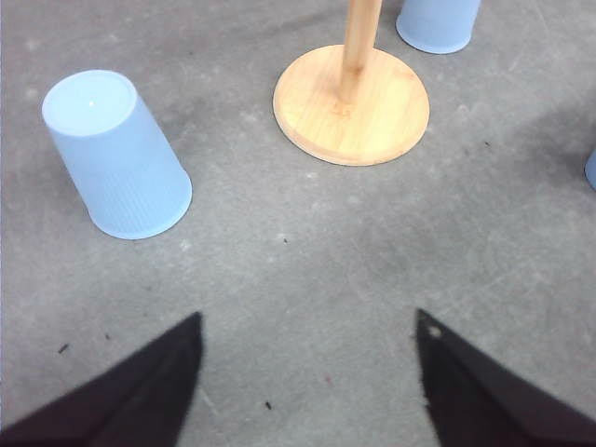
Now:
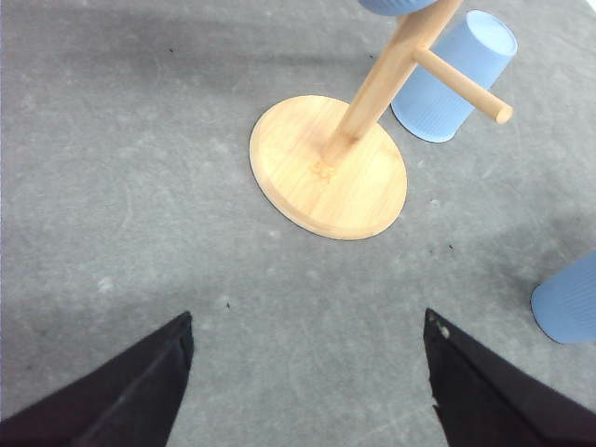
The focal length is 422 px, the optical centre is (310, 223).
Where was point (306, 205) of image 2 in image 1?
[333, 142]
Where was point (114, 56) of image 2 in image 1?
[148, 72]
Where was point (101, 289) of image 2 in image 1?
[184, 249]
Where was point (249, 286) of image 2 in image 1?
[299, 221]
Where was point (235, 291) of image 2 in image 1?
[288, 228]
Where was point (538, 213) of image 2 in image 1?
[579, 87]
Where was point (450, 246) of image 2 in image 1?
[486, 143]
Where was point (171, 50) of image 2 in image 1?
[191, 53]
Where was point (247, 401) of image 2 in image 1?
[318, 310]
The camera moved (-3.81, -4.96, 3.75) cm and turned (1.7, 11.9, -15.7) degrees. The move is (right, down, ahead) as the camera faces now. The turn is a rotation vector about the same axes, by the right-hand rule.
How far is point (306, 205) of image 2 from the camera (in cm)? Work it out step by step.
Match in image 1: (333, 142)
Lens distortion: small
Without the rotation = (333, 142) rotated by (-1.7, -11.9, 15.7) degrees = (266, 152)
Parallax in y = 152 - 205 = -53 px
Pixels from centre = 152 - 223 = -71 px
Depth = (focal length * move down - pixels from centre * move ahead) / parallax = (422 * (-4.96) - (-71) * 3.75) / (-53) = (-2093.12 - (-266.25)) / (-53) = -1826.87 / (-53) = 34.5 cm
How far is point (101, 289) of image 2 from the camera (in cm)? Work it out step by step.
Match in image 1: (184, 249)
Lens distortion: small
Without the rotation = (184, 249) rotated by (-1.7, -11.9, 15.7) degrees = (77, 213)
Parallax in y = 213 - 289 = -76 px
Pixels from centre = 213 - 223 = -10 px
Depth = (focal length * move down - pixels from centre * move ahead) / parallax = (422 * (-4.96) - (-10) * 3.75) / (-76) = (-2093.12 - (-37.5)) / (-76) = -2055.62 / (-76) = 27.0 cm
